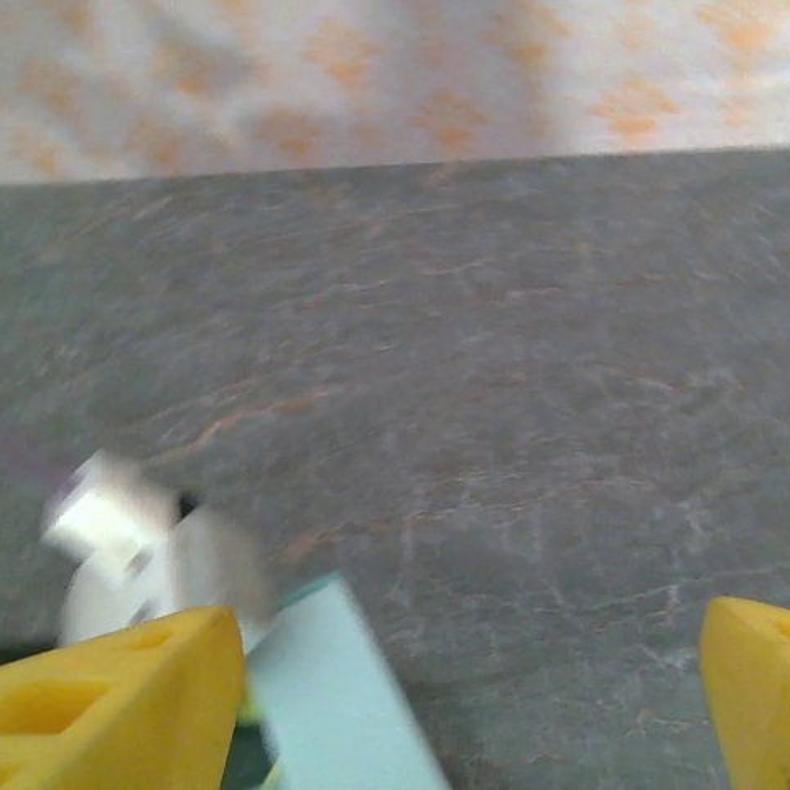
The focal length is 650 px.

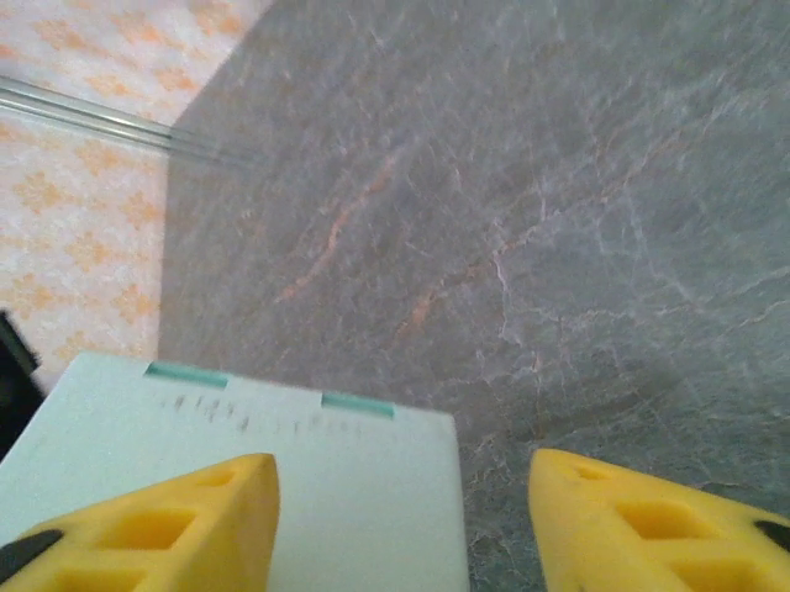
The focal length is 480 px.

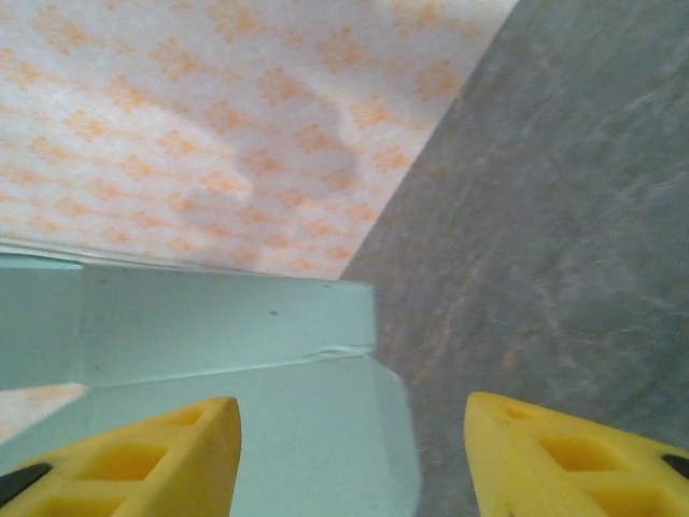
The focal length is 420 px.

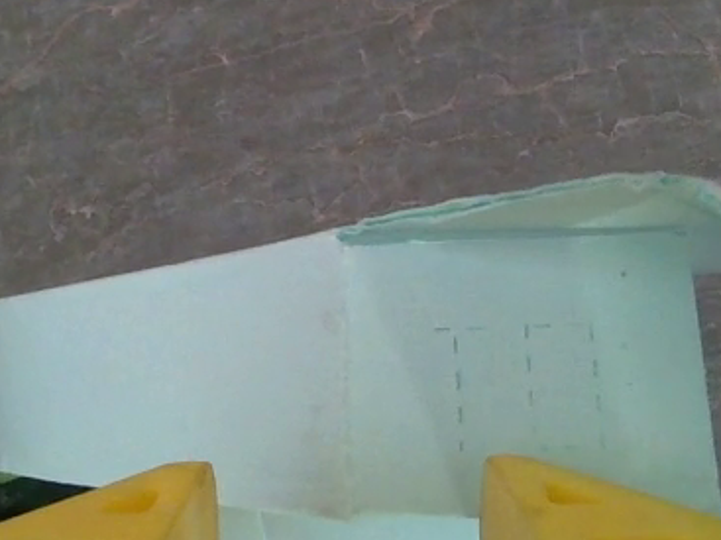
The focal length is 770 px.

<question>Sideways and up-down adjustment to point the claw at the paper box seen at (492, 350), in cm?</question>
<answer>2.0 centimetres right / 0.9 centimetres up</answer>
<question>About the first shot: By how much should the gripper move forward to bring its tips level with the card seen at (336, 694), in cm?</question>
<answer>7.1 centimetres</answer>
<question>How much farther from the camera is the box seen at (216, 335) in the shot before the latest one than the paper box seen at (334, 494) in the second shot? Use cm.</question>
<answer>6.5 centimetres</answer>
